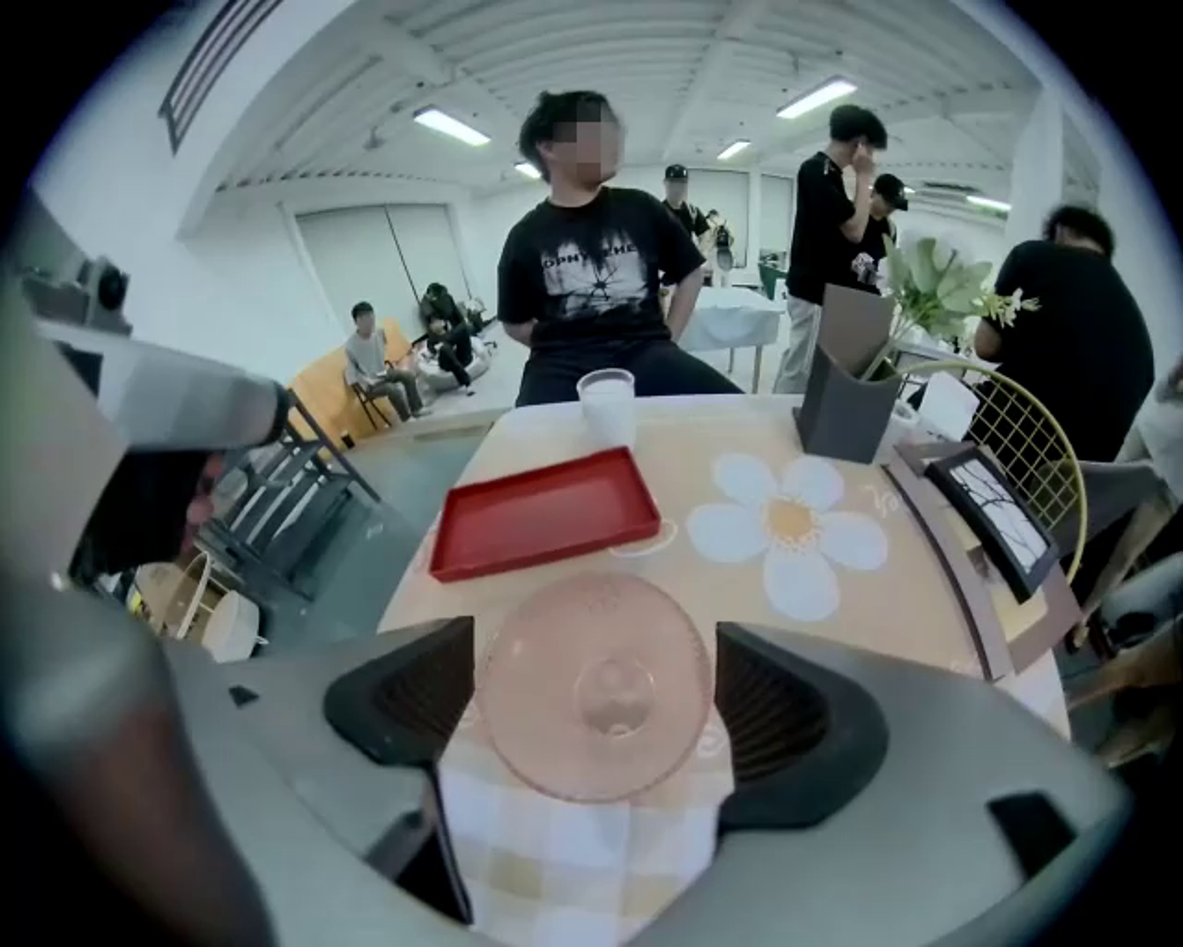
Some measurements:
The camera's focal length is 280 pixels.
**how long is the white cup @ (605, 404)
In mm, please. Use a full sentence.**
The true length of the white cup @ (605, 404), not its pixel size, is 80 mm.

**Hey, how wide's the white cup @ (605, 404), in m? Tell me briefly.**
For the white cup @ (605, 404), the width is 0.049 m.

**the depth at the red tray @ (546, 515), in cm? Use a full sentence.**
The red tray @ (546, 515) has a depth from the camera of 25.1 cm.

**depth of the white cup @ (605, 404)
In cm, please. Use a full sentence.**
From the lens, the white cup @ (605, 404) is about 25.3 cm away.

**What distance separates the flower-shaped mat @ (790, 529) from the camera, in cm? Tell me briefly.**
The flower-shaped mat @ (790, 529) is at a depth of 19.9 cm.

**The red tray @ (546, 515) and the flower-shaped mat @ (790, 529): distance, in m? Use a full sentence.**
In the real scene, the red tray @ (546, 515) and the flower-shaped mat @ (790, 529) are separated by 0.211 m, point to point.

